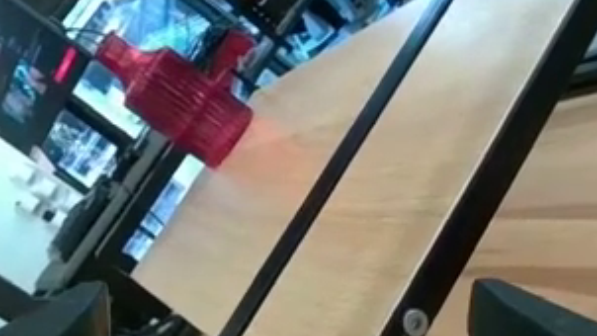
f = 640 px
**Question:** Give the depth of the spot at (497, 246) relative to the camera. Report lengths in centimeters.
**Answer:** About 41.1 centimeters from the camera.

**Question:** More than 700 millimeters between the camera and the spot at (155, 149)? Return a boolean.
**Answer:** True

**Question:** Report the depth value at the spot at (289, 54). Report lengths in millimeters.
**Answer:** 2987 millimeters, roughly.

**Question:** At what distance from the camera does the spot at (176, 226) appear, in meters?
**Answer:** About 0.489 meters.

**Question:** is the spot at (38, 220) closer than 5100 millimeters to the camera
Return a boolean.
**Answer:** True

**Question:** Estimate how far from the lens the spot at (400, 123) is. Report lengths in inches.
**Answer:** Depth: 9.7 inches.

